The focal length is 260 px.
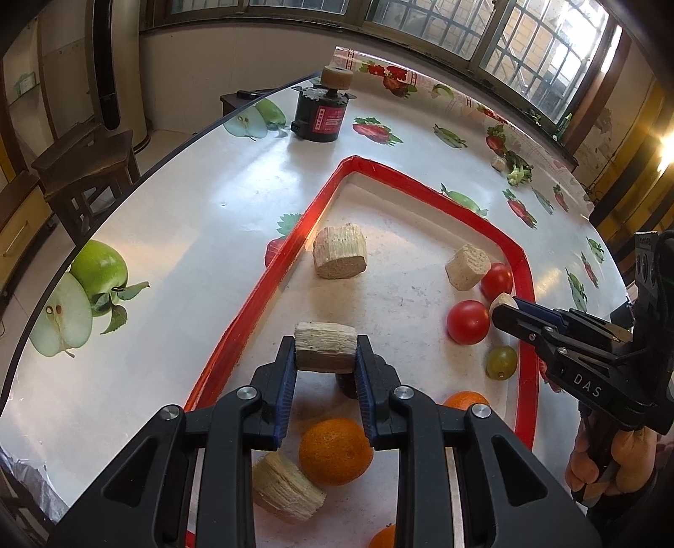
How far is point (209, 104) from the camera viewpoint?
4.090ft

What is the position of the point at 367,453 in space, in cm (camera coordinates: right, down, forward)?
(2.0, 8.0, 9.7)

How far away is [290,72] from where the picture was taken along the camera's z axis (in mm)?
1030

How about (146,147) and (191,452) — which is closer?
(191,452)

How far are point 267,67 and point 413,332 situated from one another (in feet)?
4.826

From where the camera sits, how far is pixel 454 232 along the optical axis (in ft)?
0.760

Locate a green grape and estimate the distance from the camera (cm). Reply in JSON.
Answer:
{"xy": [501, 363], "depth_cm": 14.6}

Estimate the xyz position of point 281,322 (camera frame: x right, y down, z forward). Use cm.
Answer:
(-2.5, 2.7, 15.1)

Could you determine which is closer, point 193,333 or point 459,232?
point 193,333

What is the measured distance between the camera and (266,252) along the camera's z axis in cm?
17.8

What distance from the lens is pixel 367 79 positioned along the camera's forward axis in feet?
1.340

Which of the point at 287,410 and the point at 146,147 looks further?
the point at 146,147

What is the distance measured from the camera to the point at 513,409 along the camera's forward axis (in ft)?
0.463

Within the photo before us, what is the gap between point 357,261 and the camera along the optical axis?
158 mm

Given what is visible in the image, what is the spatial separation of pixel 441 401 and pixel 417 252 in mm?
119

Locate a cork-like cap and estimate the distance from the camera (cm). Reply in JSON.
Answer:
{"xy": [337, 78], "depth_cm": 21.6}

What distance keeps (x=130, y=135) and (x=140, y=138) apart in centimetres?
91.9

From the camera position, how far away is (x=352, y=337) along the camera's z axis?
0.115 metres

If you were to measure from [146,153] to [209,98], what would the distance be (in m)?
0.563
